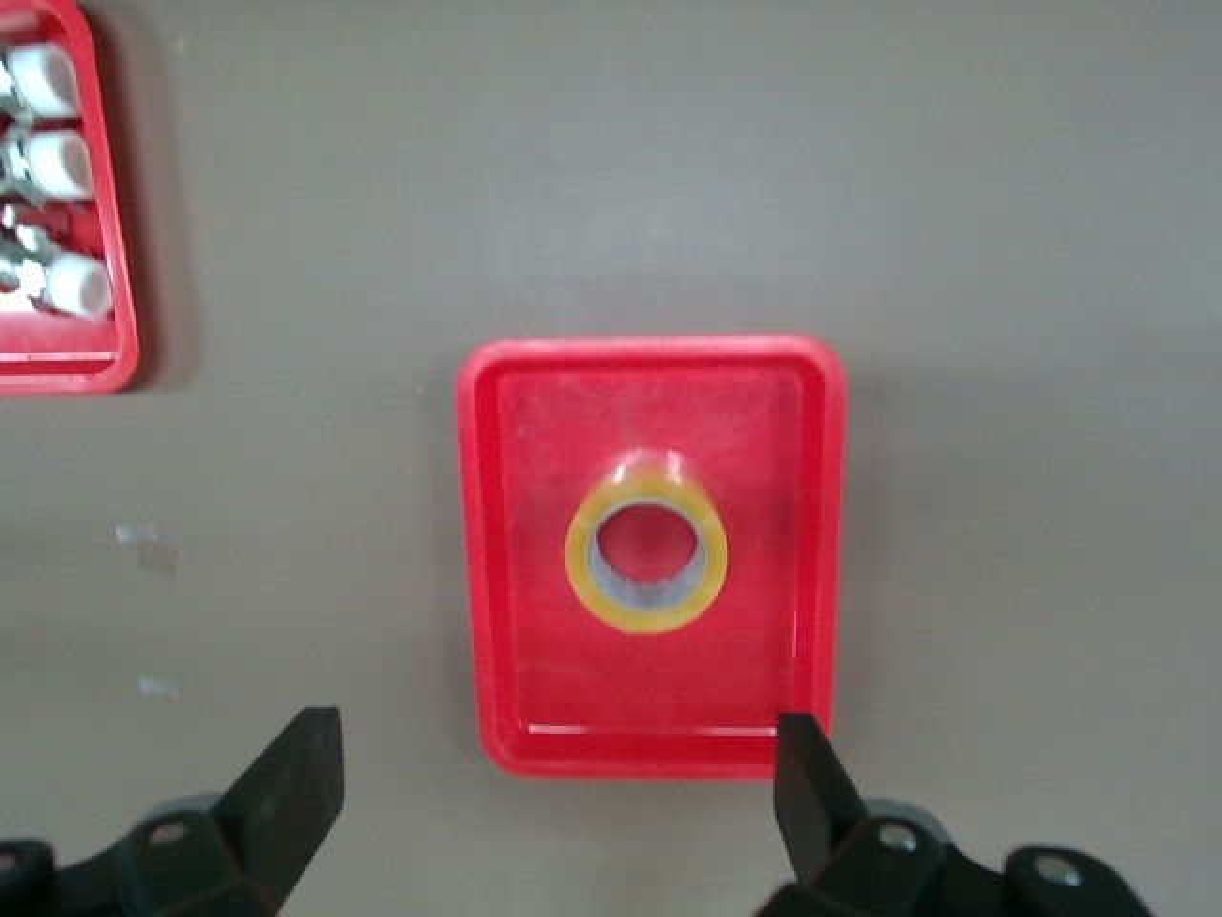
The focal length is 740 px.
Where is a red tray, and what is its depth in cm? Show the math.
Location: (592, 692)
Endpoints: (652, 339), (652, 776)
Apparent span = 776 - 339 = 437 px
Actual span ~ 32.6 cm
Distance from the camera = focal length * actual span / apparent span = 740 * 32.6 / 437 = 55.2 cm
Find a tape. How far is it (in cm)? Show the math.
Location: (638, 606)
Endpoints: (595, 485), (697, 616)
Apparent span = sqrt((697 - 595)**2 + (616 - 485)**2) = 166 px
Actual span ~ 11.4 cm
Distance from the camera = focal length * actual span / apparent span = 740 * 11.4 / 166 = 50.8 cm
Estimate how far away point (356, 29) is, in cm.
49.1
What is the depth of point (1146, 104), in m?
0.472
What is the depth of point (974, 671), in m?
0.558
